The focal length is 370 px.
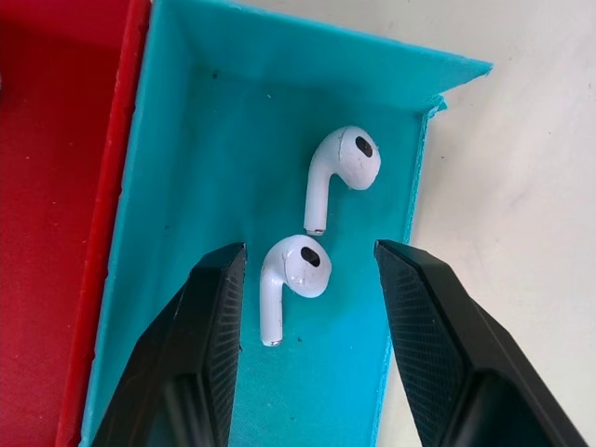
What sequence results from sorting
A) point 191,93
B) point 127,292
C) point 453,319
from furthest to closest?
point 191,93 > point 127,292 > point 453,319

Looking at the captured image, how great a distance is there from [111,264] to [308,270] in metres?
0.051

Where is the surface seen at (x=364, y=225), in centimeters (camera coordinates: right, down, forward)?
(2.5, 0.1, 12.6)

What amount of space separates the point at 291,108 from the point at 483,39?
0.250 ft

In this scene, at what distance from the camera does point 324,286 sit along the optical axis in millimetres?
107

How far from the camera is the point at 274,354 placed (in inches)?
4.80

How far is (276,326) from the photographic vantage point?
0.117m

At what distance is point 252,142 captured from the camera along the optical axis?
0.400 ft

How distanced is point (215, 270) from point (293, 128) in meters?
0.063

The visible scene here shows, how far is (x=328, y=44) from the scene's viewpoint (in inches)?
3.53

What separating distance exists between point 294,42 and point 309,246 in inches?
2.14

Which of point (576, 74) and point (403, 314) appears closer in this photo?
point (403, 314)

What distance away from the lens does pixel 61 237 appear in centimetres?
12.2

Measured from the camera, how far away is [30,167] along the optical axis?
118 millimetres

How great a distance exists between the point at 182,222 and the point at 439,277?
0.076 m

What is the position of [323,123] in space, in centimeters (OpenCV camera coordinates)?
(1.0, -3.3, 12.3)

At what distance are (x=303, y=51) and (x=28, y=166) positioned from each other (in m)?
0.095

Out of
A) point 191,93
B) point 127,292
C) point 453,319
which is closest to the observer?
point 453,319

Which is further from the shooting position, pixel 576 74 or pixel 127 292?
pixel 576 74

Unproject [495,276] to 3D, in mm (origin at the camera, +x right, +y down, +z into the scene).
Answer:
(76, 20, 137)

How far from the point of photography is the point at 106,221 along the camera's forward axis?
0.083 metres

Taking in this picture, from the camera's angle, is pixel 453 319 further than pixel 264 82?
No

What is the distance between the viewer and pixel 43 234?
12.1cm
